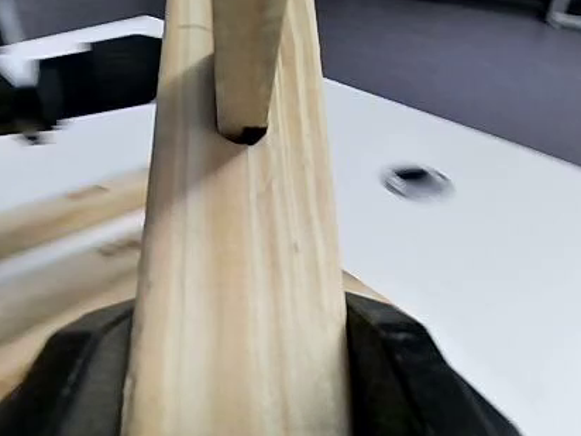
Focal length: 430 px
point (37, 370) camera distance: 6 cm
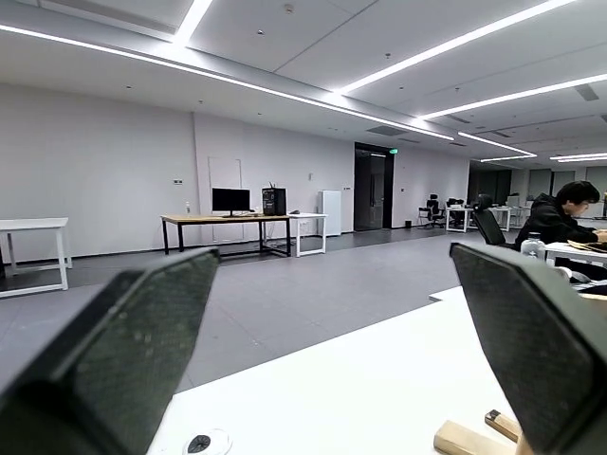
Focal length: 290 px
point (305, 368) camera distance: 53 cm
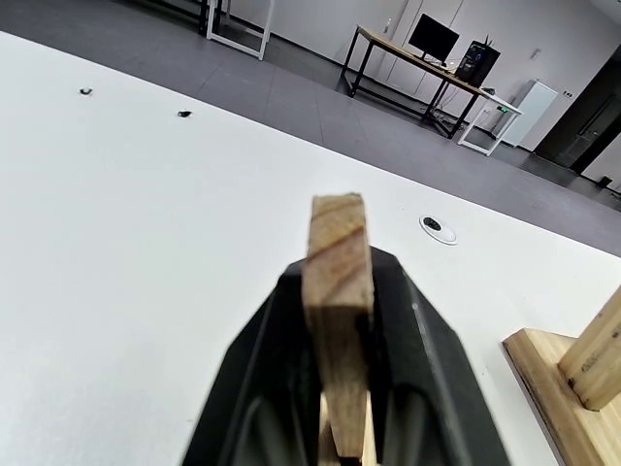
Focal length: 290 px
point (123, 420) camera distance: 15 cm
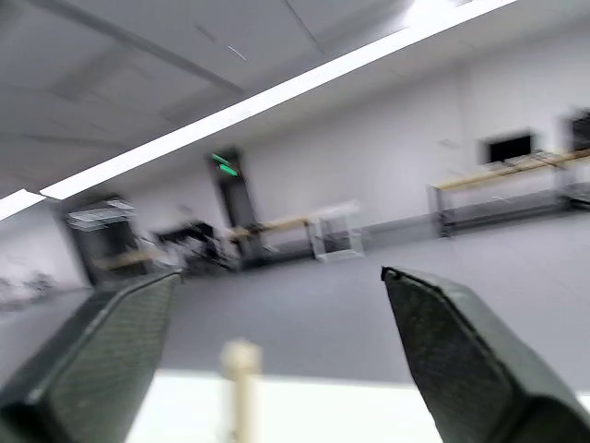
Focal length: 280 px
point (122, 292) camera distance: 7 cm
